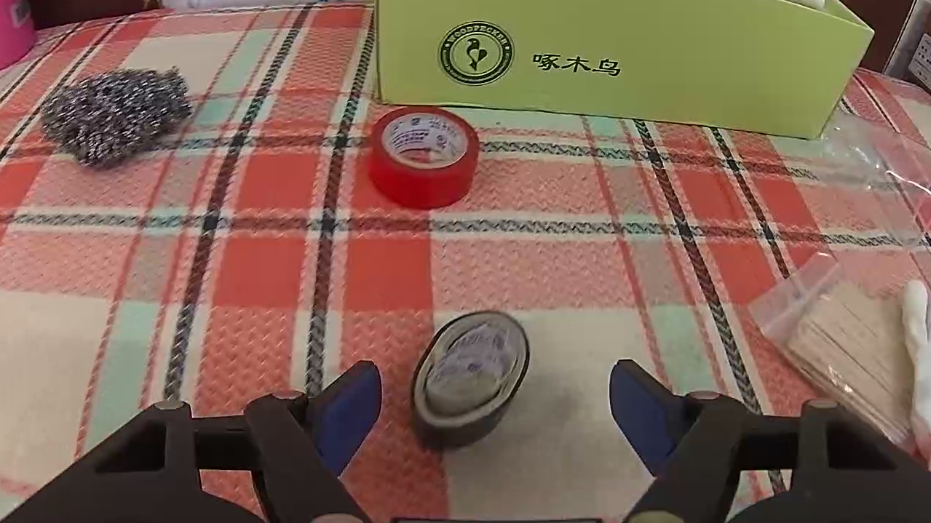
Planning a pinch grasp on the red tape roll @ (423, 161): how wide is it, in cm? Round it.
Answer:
4cm
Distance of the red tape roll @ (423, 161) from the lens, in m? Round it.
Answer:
0.22m
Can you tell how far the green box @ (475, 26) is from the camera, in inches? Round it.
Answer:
9in
